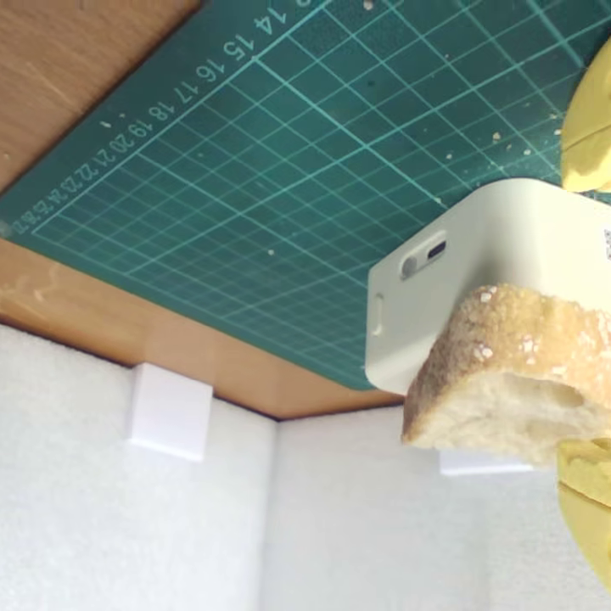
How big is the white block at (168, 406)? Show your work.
True size ≈ 6.8 cm
Edges: (162, 451), (174, 373)
Size in the image = √((174 - 162)² + (451 - 373)²) = 79 px
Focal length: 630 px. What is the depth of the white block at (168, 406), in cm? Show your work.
Depth = focal length · true size / size in the image = 630 · 6.8 / 79 = 54.2 cm
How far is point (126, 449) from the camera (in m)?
0.523
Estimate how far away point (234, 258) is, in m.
0.349
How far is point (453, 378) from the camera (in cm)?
23.5
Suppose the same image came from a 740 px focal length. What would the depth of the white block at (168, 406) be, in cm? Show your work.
Depth = focal length · true size / size in the image = 740 · 6.8 / 79 = 63.7 cm
